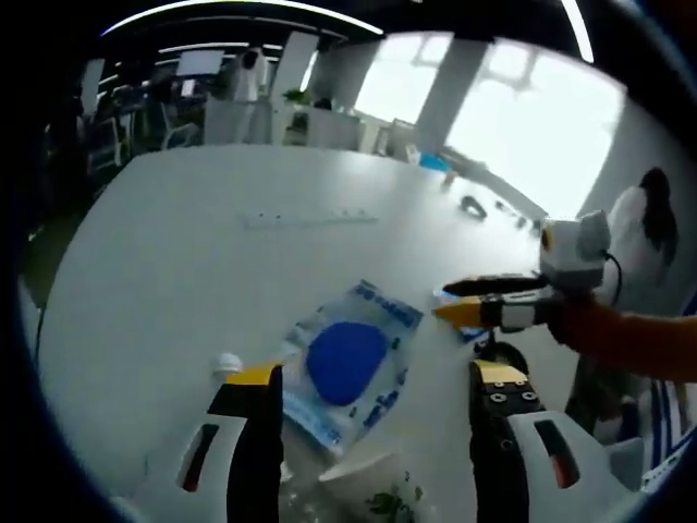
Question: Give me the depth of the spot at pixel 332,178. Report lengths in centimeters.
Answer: 65.1 centimeters

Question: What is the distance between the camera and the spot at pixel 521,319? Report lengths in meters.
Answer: 0.171 meters

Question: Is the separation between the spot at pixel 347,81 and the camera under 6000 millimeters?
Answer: yes

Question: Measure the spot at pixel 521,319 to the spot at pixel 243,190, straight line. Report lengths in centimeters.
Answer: 55.1 centimeters

